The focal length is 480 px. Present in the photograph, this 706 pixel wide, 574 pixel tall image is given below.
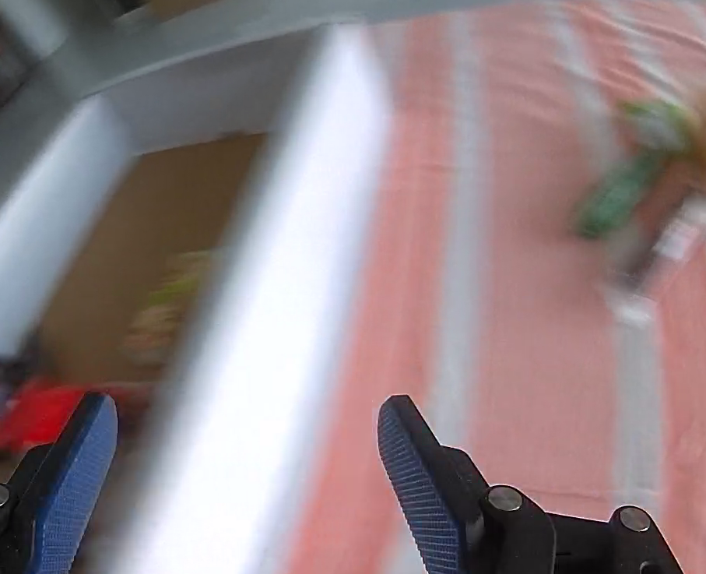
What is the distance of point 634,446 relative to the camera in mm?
200

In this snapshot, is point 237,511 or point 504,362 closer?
point 237,511

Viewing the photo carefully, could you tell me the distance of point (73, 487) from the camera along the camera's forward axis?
0.245ft

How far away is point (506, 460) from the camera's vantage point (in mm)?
218

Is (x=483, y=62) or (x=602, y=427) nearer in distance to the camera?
(x=602, y=427)

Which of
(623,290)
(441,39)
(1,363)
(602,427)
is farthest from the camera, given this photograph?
(441,39)

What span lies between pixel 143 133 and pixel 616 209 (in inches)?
17.82

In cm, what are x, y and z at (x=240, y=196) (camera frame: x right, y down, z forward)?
(-9.2, -7.5, 38.7)

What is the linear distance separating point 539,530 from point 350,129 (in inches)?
11.52

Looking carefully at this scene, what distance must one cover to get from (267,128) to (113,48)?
2.978m

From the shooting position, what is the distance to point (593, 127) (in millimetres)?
318

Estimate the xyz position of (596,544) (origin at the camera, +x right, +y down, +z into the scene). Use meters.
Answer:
(0.048, 0.046, 0.072)

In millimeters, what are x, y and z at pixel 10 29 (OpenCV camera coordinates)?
(-2703, -2190, 2811)

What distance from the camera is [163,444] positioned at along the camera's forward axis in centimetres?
17.5

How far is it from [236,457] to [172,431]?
1.75 inches

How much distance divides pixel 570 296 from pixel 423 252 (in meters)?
0.097

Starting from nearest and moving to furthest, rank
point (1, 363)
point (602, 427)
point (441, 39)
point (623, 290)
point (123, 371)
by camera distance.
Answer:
point (602, 427)
point (623, 290)
point (123, 371)
point (1, 363)
point (441, 39)

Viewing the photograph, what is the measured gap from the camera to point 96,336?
34.0cm

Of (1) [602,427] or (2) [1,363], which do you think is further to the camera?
(2) [1,363]

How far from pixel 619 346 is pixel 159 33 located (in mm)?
2919

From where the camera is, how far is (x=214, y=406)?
197 mm

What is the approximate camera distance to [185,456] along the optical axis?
18.0 cm

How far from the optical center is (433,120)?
37.2 cm
